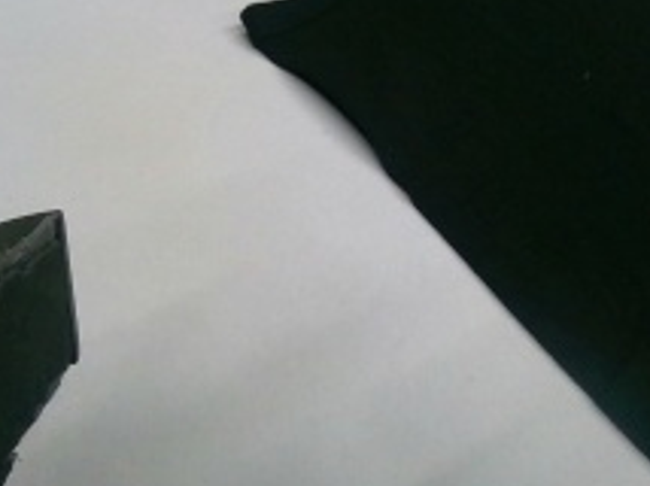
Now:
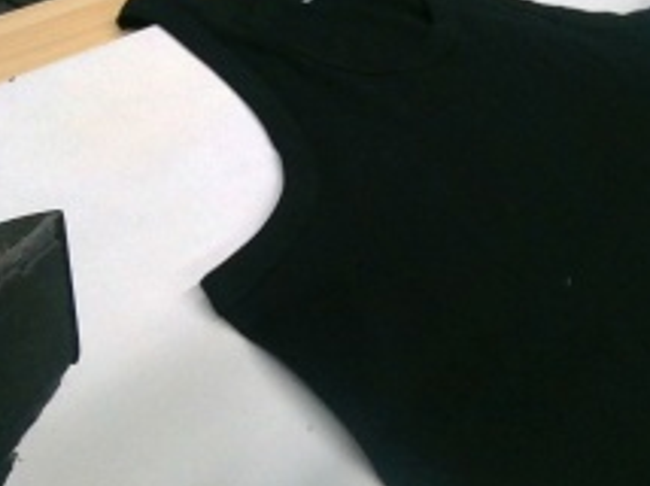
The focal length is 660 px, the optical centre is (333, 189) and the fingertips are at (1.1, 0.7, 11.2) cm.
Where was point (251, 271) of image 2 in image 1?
[289, 15]
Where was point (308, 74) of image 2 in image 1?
out of view
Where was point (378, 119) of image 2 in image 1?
out of view
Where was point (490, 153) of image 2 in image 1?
out of view
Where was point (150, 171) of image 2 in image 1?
out of view
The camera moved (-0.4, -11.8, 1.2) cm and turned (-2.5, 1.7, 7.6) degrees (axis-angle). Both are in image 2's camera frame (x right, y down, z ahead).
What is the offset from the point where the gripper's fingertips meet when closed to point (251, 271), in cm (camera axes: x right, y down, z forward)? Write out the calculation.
In image 1: (289, 15)
Lens distortion: small
With the camera's turn undone = (289, 15) rotated by (2.5, -1.7, -7.6) degrees = (244, -8)
Parallax in y = -8 - 271 = -279 px
Pixels from centre = -8 - 189 = -197 px
Depth = (focal length * move down - pixels from centre * move ahead) / parallax = (660 * (-11.8) - (-197) * 1.2) / (-279) = (-7788 - (-236.4)) / (-279) = -7551.6 / (-279) = 27.1 cm
Right of the camera = (x - centre x) * depth / focal length = (251 - 333) * 27.1 / 660 = -3.4 cm
Down from the camera = (y - centre y) * depth / focal length = (271 - 189) * 27.1 / 660 = 3.4 cm
From the fingertips = (right, down, depth) - fingertips = (-3.4, 3.4, 27.1) - (1.1, 0.7, 11.2) = (-4.5, 2.7, 15.9) cm
Is that point where the fingertips would close? no
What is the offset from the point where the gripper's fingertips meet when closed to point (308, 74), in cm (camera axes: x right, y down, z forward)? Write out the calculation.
In image 1: out of view, so can't triangulate
Depth ≈ 36.7 cm
Right of the camera = (x - centre x) * depth / focal length = (308 - 333) * 36.7 / 660 = -1.4 cm
Down from the camera = (y - centre y) * depth / focal length = (74 - 189) * 36.7 / 660 = -6.4 cm
From the fingertips = (right, down, depth) - fingertips = (-1.4, -6.4, 36.7) - (1.1, 0.7, 11.2) = (-2.5, -7.1, 25.5) cm
Is that point where the fingertips would close? no
